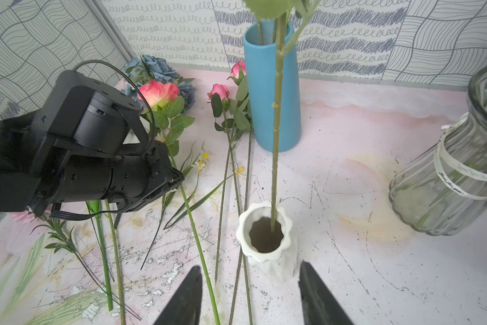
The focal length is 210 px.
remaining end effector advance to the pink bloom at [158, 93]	29 cm.
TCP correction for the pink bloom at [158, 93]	15 cm to the left / 2 cm up.
